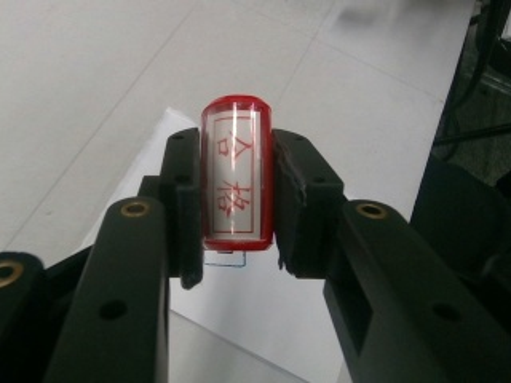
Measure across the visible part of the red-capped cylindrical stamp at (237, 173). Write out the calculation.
Actual span ≈ 4.7 cm
Endpoints: (237, 96), (237, 249)
Span in the image = 249 - 96 = 153 px
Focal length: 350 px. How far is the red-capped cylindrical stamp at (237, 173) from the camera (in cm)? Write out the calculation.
Distance = focal length · actual span / span in the image = 350 · 4.7 / 153 = 10.8 cm
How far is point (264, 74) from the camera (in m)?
0.25
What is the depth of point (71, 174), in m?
0.21
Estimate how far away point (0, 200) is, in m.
0.20
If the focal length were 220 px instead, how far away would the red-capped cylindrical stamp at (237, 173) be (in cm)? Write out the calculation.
Distance = focal length · actual span / span in the image = 220 · 4.7 / 153 = 6.8 cm
